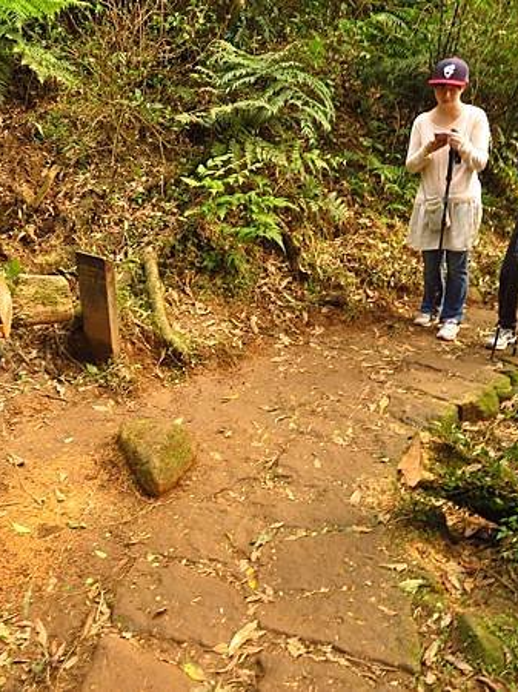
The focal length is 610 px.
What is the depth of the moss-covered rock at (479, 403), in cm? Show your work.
Opposite edges: (459, 420), (499, 397)
Real size ≈ 33.6 cm
Size in the image = sqrt((499 - 459)^2 + (420 - 397)^2) = 46 px
Depth = focal length * real size / size in the image = 610 * 33.6 / 46 = 445.6 cm
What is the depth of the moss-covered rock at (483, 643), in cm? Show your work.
Opposite edges: (456, 613), (502, 667)
Real size ≈ 28.6 cm
Size in the image = sqrt((502 - 456)^2 + (667 - 613)^2) = 71 px
Depth = focal length * real size / size in the image = 610 * 28.6 / 71 = 245.7 cm
